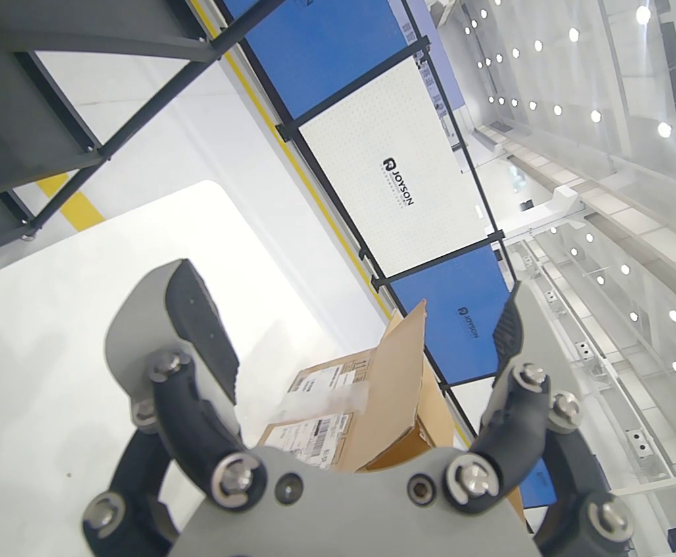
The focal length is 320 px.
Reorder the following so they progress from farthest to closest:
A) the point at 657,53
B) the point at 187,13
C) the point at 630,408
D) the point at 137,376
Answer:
1. the point at 630,408
2. the point at 657,53
3. the point at 187,13
4. the point at 137,376

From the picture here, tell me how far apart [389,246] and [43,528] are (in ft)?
8.874

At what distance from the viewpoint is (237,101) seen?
2.019 meters

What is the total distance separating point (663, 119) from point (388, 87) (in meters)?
4.079

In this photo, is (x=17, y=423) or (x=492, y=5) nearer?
(x=17, y=423)

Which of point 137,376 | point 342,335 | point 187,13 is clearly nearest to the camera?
point 137,376

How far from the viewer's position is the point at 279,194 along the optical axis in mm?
2080

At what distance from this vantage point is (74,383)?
29.8 cm

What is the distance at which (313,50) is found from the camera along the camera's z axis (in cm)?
206.1

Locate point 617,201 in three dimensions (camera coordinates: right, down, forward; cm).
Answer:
(433.4, -119.8, 447.1)

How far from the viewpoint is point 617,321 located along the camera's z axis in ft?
17.366

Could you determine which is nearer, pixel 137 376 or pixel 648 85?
pixel 137 376

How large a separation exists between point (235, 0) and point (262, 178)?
1260 millimetres

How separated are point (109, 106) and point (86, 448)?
4.558 ft

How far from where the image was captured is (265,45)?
211.3 cm

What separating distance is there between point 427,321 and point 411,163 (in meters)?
1.589

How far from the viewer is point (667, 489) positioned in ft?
13.639

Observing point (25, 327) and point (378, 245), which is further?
point (378, 245)

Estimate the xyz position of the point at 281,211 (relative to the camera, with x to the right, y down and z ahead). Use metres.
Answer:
(-0.364, -0.433, 2.035)

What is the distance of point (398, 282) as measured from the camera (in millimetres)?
2995

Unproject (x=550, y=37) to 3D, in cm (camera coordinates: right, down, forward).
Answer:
(323.9, -372.2, 431.3)

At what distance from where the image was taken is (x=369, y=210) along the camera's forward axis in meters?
2.647

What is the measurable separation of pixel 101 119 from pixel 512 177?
600.3 centimetres
